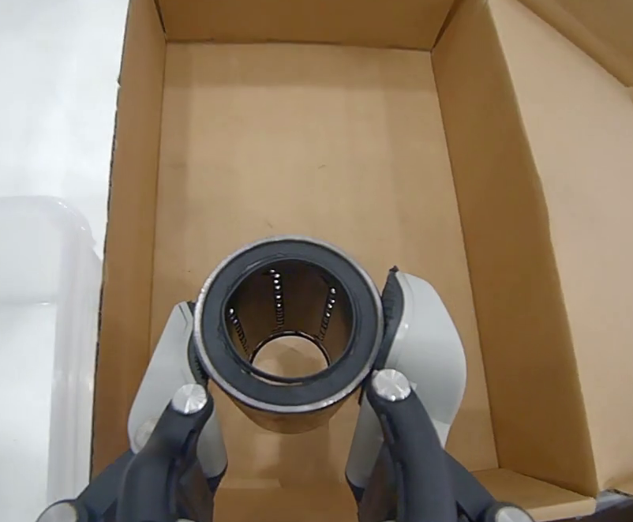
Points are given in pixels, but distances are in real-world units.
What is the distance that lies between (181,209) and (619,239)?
0.270 metres

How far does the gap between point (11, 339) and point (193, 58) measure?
0.224 metres

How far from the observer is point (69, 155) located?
0.251 m

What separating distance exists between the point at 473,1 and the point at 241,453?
319mm

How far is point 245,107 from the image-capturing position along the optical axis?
0.899 ft

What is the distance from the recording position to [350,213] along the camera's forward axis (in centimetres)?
25.5

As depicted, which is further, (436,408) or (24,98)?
(24,98)

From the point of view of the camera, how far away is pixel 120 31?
291 mm

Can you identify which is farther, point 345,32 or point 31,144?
point 345,32

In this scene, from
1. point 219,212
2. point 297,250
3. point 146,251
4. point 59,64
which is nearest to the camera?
point 297,250

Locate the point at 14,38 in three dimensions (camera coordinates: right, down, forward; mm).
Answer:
(-227, -168, 279)

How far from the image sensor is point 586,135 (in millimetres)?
252

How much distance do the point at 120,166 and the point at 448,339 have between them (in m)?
0.169

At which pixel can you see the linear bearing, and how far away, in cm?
[289, 391], 9.8 cm

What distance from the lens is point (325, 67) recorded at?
0.965 feet

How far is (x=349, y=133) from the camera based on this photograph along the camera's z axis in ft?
0.908

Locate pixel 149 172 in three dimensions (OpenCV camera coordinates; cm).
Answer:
(-10.2, -5.3, 22.9)

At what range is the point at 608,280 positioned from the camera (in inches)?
8.04
